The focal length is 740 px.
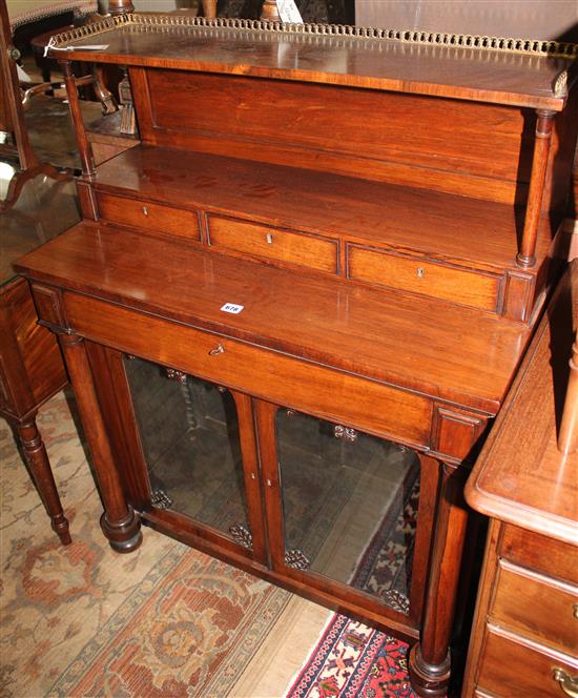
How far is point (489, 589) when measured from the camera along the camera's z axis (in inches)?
46.1

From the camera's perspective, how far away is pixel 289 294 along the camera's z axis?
4.87ft

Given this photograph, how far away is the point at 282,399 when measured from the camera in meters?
1.47

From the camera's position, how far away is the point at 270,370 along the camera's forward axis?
1.44 metres

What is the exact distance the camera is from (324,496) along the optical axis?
1.68 m

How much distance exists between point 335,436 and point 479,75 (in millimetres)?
731

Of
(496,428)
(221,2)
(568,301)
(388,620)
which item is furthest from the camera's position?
(221,2)

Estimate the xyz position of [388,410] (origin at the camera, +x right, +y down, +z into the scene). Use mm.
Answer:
(180, 111, 1335)

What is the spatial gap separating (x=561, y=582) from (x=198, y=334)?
806 mm

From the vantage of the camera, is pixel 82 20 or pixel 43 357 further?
pixel 82 20

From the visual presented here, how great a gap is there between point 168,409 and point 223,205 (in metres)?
0.53

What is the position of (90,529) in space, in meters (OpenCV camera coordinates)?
(-0.59, 0.54, 2.20)

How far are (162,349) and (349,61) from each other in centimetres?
69

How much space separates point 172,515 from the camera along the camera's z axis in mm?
2010

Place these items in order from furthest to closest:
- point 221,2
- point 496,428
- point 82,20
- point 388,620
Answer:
point 82,20 > point 221,2 > point 388,620 > point 496,428

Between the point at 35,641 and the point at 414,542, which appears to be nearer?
the point at 414,542

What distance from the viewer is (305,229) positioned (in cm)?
149

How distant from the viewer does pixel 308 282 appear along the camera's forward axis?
1520 mm

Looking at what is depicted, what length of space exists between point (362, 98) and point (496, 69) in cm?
34

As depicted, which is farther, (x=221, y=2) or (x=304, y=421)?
(x=221, y=2)

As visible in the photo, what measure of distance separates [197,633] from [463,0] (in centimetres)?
163

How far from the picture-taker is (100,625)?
1.93 m

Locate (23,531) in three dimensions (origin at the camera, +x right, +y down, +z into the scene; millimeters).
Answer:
(-792, 545, 2201)
